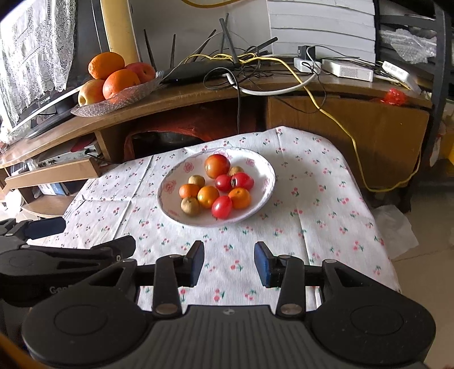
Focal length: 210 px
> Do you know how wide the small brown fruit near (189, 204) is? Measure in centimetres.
The small brown fruit near (189, 204): about 2.6 cm.
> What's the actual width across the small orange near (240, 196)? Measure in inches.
Probably around 1.1 in.
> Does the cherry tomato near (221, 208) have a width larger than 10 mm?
Yep.
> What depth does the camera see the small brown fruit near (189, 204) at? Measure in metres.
0.293 m from the camera.
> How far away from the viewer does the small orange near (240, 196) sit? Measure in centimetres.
Roughly 29.0 cm from the viewpoint.
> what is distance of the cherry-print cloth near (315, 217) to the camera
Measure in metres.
The camera is 0.279 m from the cherry-print cloth near (315, 217).
